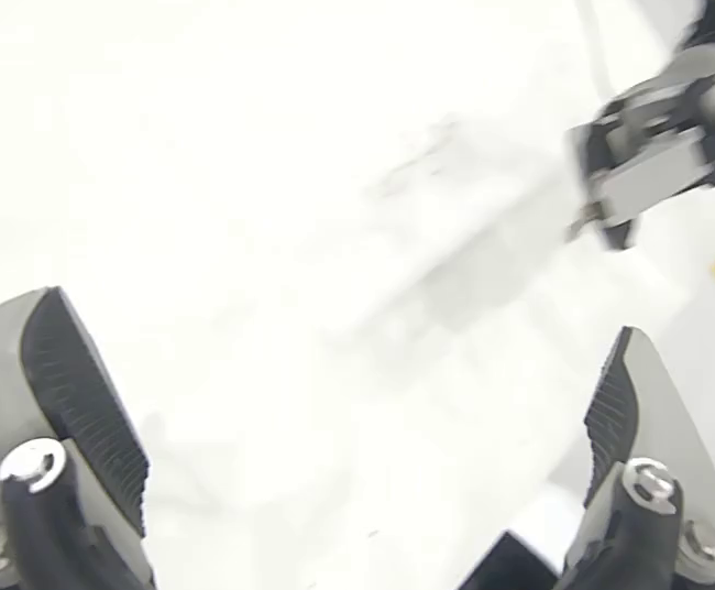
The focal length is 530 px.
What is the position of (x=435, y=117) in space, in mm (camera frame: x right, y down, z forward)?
(63, -145, 431)

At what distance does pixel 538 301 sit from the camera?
0.428 m

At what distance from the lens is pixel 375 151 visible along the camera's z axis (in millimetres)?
400

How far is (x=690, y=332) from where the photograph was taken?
4.563 ft

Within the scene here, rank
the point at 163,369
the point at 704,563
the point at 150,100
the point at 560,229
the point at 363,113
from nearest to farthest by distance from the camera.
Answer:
the point at 704,563 < the point at 163,369 < the point at 150,100 < the point at 363,113 < the point at 560,229

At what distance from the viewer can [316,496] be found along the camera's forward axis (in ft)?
1.064

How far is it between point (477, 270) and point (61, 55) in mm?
321

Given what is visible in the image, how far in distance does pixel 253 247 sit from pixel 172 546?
185mm

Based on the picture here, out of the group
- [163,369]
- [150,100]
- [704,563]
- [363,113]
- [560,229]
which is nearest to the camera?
[704,563]

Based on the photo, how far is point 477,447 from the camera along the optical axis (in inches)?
14.79

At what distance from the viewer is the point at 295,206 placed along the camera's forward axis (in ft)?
1.198

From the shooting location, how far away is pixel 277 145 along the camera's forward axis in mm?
371

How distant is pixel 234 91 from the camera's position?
369 millimetres

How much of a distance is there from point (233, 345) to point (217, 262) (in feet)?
0.176

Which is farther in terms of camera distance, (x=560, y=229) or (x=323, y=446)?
(x=560, y=229)

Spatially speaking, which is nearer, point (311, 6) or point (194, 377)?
point (194, 377)

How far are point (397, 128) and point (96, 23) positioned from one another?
0.220m

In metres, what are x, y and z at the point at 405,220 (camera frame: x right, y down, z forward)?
(0.036, -0.056, 0.396)

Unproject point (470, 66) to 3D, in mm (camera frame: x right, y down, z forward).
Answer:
(99, -200, 461)

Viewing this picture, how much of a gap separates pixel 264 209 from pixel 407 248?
0.108 metres

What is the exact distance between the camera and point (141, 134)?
338mm

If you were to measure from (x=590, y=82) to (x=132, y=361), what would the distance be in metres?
0.492

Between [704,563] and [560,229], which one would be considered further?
[560,229]
